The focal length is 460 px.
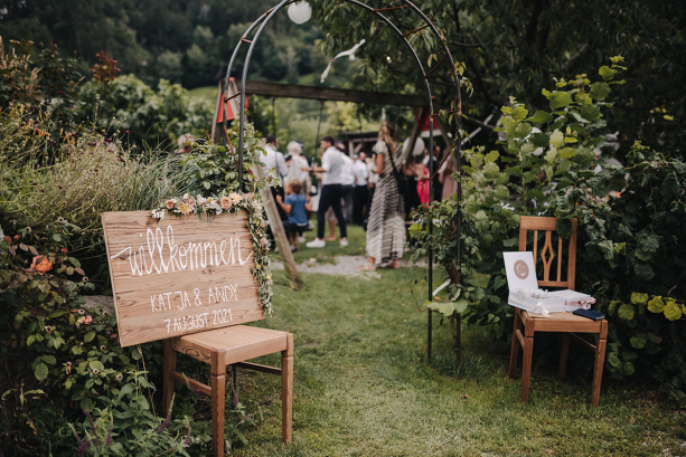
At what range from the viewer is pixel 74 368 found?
78.6 inches

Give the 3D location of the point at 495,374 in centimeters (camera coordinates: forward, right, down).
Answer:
(316, 104, 100)

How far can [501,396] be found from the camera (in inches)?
114

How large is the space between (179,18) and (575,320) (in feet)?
164

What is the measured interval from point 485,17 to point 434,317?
3586 mm

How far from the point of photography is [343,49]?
5.67 meters

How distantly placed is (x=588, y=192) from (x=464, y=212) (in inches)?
31.5

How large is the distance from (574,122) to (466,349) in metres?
1.85

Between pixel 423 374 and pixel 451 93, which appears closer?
pixel 423 374

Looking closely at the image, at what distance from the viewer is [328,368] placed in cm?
331

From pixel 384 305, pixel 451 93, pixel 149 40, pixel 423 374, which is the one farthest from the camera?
pixel 149 40

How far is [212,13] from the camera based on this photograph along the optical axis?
47875 millimetres

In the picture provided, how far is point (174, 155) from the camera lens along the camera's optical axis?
2.94 metres

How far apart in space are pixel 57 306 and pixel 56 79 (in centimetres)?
286

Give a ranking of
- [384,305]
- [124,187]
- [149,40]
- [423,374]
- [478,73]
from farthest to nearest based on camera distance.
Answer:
1. [149,40]
2. [478,73]
3. [384,305]
4. [423,374]
5. [124,187]

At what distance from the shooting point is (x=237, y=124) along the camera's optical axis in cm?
281

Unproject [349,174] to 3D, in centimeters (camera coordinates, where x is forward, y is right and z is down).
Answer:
(886, 13, -102)

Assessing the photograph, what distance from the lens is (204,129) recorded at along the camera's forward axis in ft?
34.9

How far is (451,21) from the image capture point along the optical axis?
196 inches

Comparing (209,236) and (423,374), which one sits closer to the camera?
(209,236)

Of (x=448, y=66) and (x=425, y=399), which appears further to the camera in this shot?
(x=448, y=66)

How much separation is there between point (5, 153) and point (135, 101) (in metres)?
7.56

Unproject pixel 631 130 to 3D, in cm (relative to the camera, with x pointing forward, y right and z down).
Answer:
(614, 382, -130)
